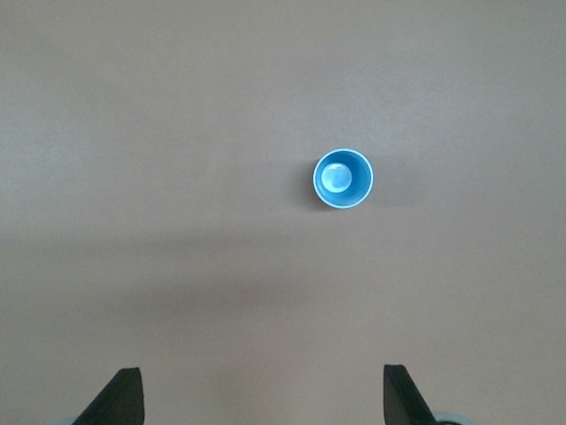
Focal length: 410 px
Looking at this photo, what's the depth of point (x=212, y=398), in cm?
69.1
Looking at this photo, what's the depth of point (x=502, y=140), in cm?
62.1
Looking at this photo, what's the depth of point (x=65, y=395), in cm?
70.7
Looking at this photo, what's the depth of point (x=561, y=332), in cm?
64.4
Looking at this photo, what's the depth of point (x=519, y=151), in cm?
62.1
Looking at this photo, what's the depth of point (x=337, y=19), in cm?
61.9
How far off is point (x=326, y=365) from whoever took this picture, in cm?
67.3
